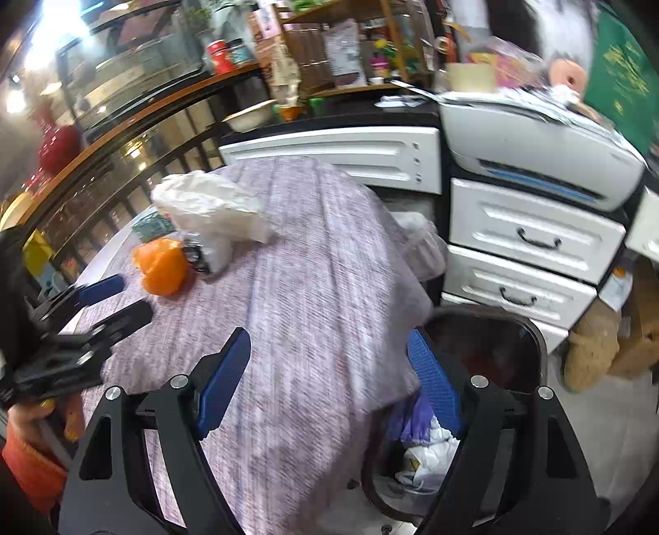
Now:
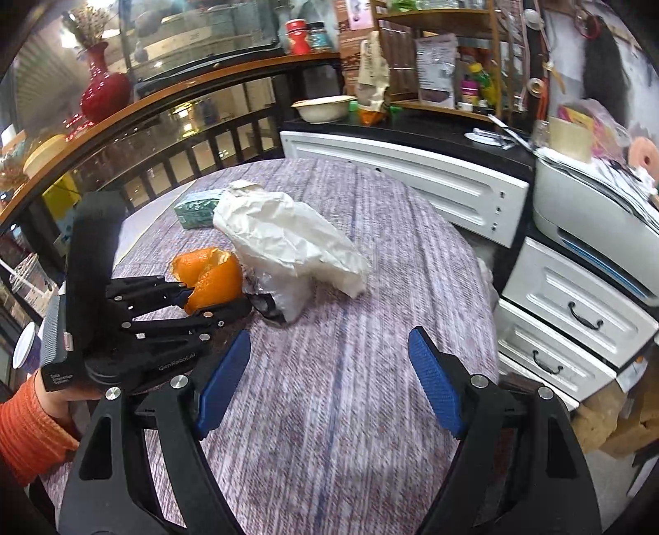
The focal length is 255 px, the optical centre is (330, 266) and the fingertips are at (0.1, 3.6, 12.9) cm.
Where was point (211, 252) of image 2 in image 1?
[162, 242]
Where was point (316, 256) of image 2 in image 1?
[222, 204]
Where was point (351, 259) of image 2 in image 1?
[250, 203]
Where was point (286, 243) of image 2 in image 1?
[202, 201]
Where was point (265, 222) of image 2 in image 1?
[187, 191]
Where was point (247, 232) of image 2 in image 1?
[174, 199]
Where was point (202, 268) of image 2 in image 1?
[156, 255]
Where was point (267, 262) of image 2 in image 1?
[189, 216]
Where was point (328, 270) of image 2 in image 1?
[235, 216]
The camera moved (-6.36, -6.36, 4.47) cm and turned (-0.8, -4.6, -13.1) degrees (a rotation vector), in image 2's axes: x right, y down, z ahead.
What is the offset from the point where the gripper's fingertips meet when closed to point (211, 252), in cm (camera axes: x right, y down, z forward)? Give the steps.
Match in image 1: (162, 242)
Lens distortion: too large to triangulate
Depth ~ 22.0 cm
Right of the camera ~ -11.2 cm
Down from the camera ~ -1.3 cm
Offset = (right, down, depth) - fingertips = (-11.2, -1.3, 22.0) - (0.1, 3.6, 12.9) = (-11.3, -4.9, 9.1) cm
If I closed now, would that point be between the fingertips? no
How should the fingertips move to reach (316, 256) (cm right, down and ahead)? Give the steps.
Match in image 1: (222, 204)
Lens distortion: too large to triangulate
Depth ~ 16.7 cm
Right of the camera = (x - centre x) * depth / focal length = (316 - 330) * 16.7 / 255 = -0.9 cm
Down from the camera = (y - centre y) * depth / focal length = (256 - 266) * 16.7 / 255 = -0.7 cm
Offset = (right, down, depth) - fingertips = (-0.9, -0.7, 16.7) - (0.1, 3.6, 12.9) = (-1.0, -4.3, 3.8) cm
If I closed now, would that point be between the fingertips? no
